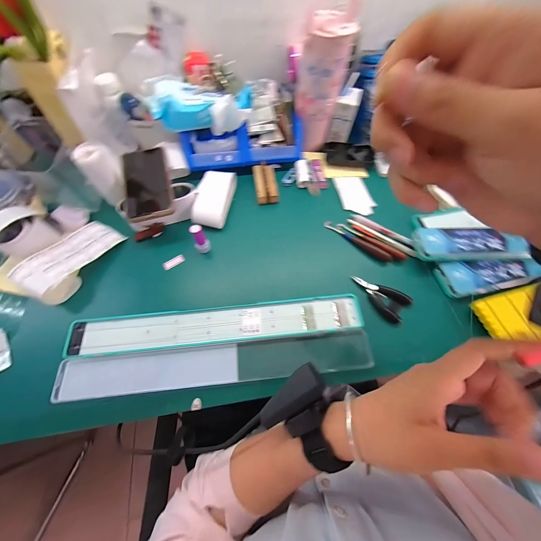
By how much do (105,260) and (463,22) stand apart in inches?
19.56

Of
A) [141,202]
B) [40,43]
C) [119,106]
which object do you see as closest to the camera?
[40,43]

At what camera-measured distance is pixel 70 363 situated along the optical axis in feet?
1.107

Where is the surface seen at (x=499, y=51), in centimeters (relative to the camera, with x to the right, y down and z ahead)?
(10.3, -9.8, 10.5)

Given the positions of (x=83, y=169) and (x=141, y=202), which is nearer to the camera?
(x=83, y=169)

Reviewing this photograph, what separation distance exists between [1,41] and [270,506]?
0.721 meters

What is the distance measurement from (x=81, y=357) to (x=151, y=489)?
0.826 ft

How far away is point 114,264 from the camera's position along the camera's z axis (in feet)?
1.389

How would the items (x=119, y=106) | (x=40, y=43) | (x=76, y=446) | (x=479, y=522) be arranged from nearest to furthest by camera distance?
(x=479, y=522) < (x=40, y=43) < (x=119, y=106) < (x=76, y=446)

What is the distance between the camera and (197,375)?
32.3 cm

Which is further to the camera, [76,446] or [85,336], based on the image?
[76,446]

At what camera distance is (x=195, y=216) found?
428mm

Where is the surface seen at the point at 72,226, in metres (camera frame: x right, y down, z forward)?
(-0.376, -0.084, 0.446)

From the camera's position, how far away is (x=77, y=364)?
0.336 m

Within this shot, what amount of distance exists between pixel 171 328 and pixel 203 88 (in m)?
0.446

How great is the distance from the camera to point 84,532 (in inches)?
35.77

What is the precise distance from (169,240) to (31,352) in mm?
272

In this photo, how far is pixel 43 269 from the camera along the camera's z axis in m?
0.373

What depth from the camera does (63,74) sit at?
0.397 m

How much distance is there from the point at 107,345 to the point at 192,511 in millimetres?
241

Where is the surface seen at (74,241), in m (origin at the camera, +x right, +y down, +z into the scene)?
(-0.347, -0.052, 0.416)

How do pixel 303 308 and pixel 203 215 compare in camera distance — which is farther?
pixel 203 215

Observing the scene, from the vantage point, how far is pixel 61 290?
1.212 ft
